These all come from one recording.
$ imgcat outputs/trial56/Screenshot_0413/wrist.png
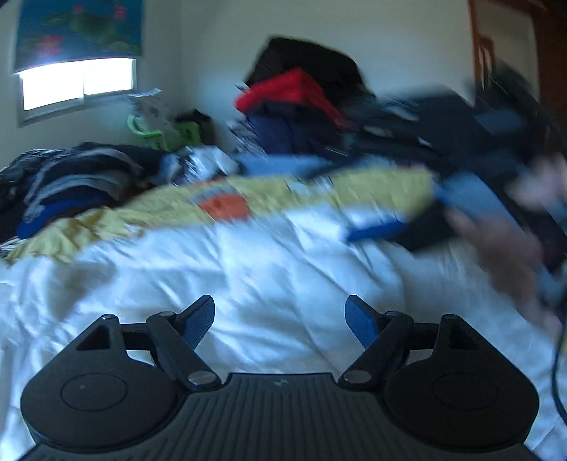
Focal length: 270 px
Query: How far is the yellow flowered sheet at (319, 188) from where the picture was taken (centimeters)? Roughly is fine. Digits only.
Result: 52
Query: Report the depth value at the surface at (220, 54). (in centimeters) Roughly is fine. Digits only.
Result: 194
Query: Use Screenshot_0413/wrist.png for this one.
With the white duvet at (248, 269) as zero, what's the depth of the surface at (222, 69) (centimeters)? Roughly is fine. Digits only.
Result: 176
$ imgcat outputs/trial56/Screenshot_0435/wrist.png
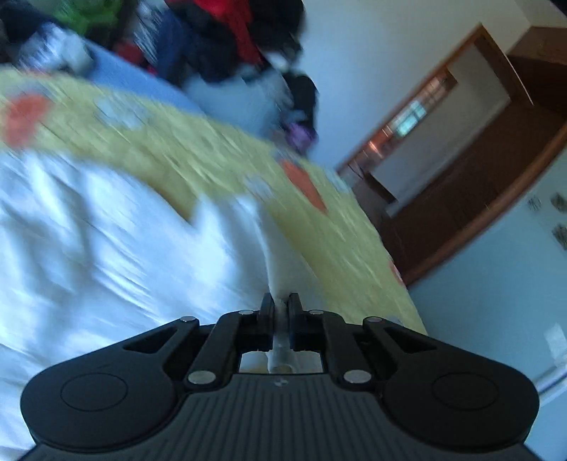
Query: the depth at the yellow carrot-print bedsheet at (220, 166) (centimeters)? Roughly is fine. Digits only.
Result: 45
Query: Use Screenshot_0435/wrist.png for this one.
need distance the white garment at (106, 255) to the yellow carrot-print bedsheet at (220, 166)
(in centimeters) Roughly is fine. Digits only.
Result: 28
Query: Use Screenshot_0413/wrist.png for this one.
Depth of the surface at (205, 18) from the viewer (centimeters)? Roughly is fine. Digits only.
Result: 180
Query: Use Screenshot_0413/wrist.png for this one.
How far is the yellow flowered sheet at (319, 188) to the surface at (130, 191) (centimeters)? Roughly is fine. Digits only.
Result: 41
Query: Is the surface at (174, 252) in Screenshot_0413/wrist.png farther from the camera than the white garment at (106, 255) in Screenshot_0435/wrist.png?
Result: yes
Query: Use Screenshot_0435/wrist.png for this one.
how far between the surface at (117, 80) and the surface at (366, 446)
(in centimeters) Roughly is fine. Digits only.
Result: 69
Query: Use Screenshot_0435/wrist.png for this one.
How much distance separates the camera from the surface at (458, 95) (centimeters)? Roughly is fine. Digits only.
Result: 259
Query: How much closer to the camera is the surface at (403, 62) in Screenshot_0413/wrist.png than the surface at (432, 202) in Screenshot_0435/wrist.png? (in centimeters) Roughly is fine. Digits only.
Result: 53
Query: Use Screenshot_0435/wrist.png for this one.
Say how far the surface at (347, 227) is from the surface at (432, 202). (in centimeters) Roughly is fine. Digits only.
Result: 185
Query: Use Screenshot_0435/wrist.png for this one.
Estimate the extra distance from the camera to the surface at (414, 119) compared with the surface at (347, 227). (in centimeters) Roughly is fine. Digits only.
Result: 249
